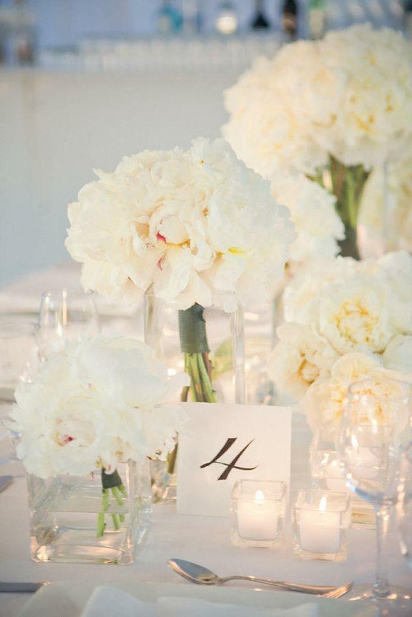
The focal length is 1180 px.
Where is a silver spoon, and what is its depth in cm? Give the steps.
Location: (214, 579)
Edge pixels: (171, 568), (345, 592)
Apparent size = √((345 − 171)² + (592 − 568)²) = 176 px
Actual size ≈ 16.0 cm
Distance from the camera = focal length × actual size ÷ apparent size = 1180 × 16.0 ÷ 176 = 107.3 cm
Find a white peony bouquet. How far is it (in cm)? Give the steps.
Location: (182, 238)
Edge pixels: (83, 188), (273, 284)
Apparent size = √((273 − 83)² + (284 − 188)²) = 213 px
Actual size ≈ 20.4 cm
Distance from the camera = focal length × actual size ÷ apparent size = 1180 × 20.4 ÷ 213 = 113.0 cm
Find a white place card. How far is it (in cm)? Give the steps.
Location: (229, 452)
Edge pixels: (178, 490), (289, 407)
Apparent size = √((289 − 178)² + (490 − 407)²) = 139 px
Actual size ≈ 14.2 cm
Distance from the camera = focal length × actual size ÷ apparent size = 1180 × 14.2 ÷ 139 = 120.5 cm
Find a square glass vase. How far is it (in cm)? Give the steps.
Location: (89, 517)
Edge pixels: (30, 527), (150, 506)
Apparent size = √((150 − 30)² + (527 − 506)²) = 122 px
Actual size ≈ 11.5 cm
Distance from the camera = focal length × actual size ÷ apparent size = 1180 × 11.5 ÷ 122 = 111.2 cm
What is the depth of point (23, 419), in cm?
105.5
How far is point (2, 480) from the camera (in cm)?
129.7
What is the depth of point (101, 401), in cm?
104.5
